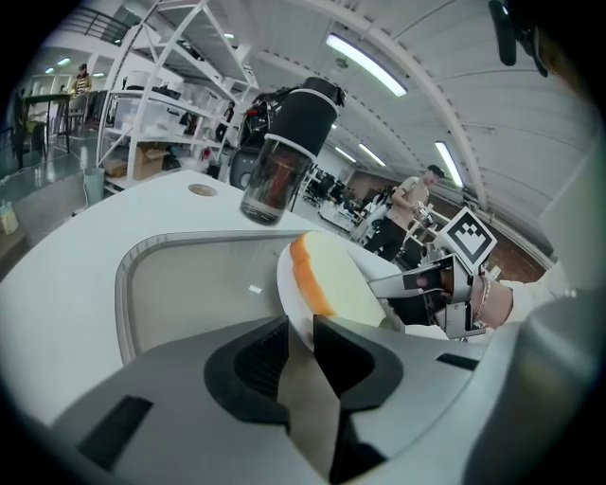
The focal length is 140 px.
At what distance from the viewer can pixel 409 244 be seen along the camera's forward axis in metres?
3.21

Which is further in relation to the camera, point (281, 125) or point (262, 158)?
point (262, 158)

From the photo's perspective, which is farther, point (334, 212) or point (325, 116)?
point (334, 212)

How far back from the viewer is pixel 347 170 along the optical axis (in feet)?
16.12

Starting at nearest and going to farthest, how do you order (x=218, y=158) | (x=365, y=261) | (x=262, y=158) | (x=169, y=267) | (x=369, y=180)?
(x=169, y=267) < (x=262, y=158) < (x=365, y=261) < (x=218, y=158) < (x=369, y=180)

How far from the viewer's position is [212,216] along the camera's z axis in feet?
0.65

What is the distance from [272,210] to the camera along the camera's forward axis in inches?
9.60

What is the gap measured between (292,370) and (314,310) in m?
0.05

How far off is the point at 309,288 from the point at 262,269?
0.07m

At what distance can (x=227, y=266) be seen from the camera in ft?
0.47

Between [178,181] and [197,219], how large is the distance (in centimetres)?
14.8

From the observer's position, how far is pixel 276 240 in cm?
23.4

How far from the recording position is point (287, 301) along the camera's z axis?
0.12 metres

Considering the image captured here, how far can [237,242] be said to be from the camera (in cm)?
18.0

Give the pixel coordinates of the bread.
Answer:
[333, 278]

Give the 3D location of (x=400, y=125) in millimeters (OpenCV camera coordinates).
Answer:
(2218, -2668, 2306)

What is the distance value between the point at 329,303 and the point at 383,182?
577.8cm

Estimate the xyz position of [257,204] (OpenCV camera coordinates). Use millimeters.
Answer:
(-74, -65, 226)
